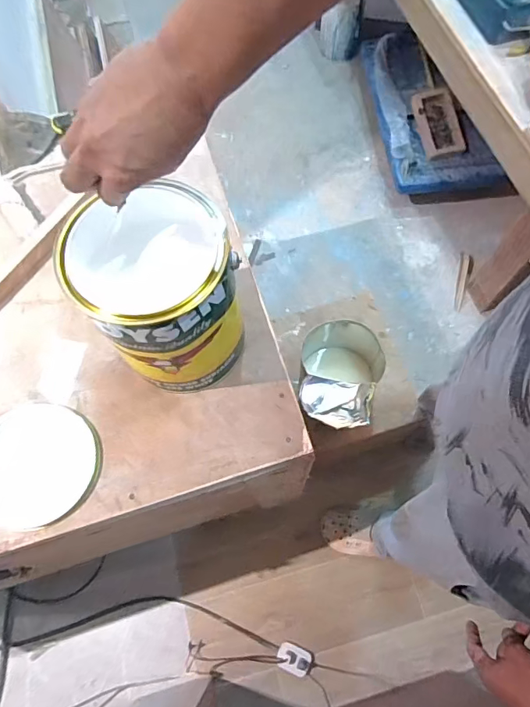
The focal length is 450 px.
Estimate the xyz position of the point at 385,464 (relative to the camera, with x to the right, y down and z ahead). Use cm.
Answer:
(34.9, 32.1, 126.2)

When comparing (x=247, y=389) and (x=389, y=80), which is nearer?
(x=247, y=389)

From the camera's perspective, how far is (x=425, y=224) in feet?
5.304

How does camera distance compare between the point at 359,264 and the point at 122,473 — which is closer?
the point at 122,473

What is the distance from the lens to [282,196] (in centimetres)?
168.8

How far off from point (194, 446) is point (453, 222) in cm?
142.6

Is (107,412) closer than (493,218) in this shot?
Yes

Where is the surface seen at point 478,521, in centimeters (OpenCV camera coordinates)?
(16.8, 13.2, 33.8)

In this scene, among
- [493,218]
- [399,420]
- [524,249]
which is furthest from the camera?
[493,218]

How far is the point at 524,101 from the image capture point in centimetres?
107.8

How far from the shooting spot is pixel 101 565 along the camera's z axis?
1171 millimetres

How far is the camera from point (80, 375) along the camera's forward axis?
24.35 inches

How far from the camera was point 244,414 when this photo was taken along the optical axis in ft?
1.922

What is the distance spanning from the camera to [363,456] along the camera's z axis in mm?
1263

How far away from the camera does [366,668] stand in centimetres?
109.9

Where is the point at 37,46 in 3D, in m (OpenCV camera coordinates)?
(-0.554, -0.750, 1.203)

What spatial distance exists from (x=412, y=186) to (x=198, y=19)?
135.8 centimetres

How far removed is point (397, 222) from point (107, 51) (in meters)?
1.067

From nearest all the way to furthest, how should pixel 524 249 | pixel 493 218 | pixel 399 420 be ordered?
pixel 399 420
pixel 524 249
pixel 493 218

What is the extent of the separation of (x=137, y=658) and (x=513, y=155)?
5.030 ft

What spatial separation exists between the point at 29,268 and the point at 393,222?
1287 millimetres

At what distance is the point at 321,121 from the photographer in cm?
185.0

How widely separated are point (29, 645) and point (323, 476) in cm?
86.0
